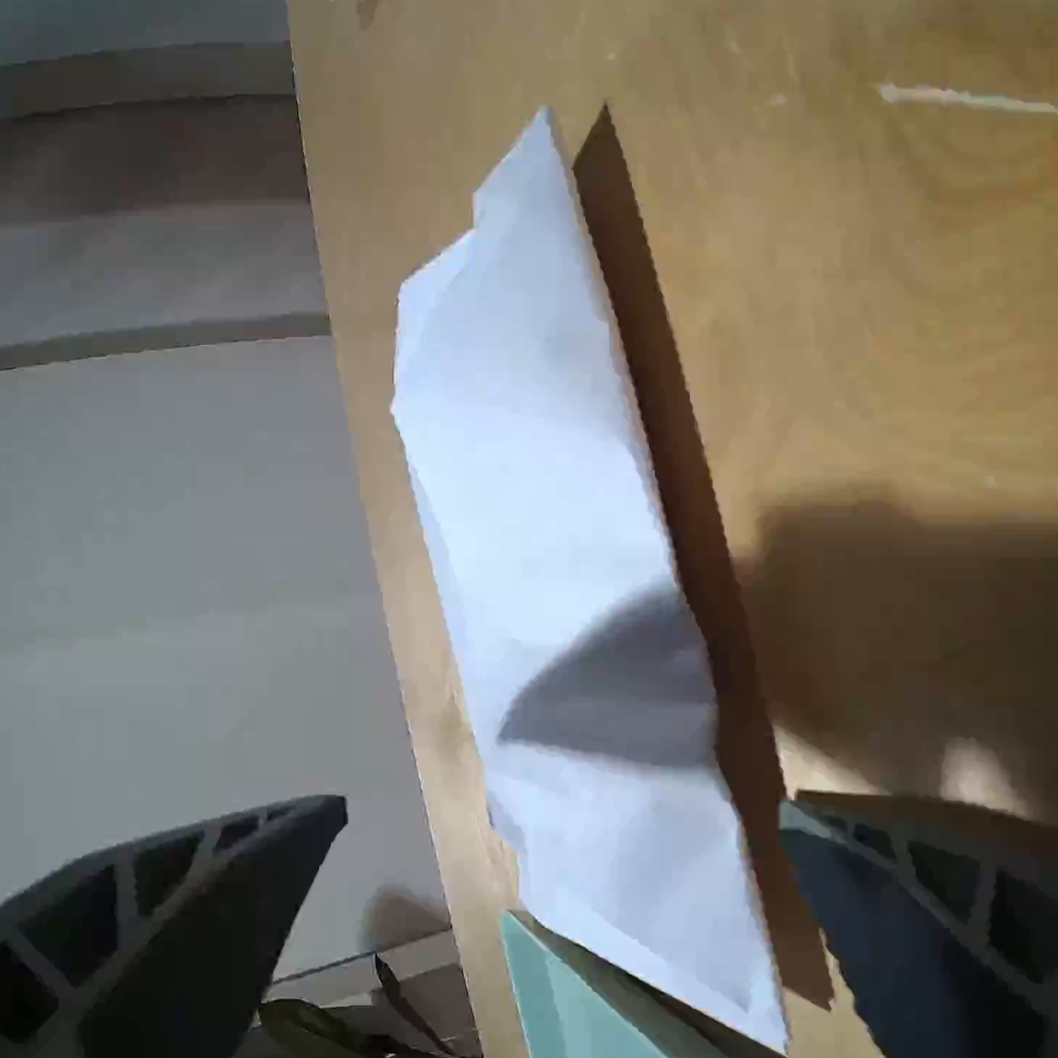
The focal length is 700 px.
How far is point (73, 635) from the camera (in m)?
1.319
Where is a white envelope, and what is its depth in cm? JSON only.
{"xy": [581, 657], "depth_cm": 12.9}
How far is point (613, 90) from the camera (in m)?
0.129
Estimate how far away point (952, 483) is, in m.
0.082
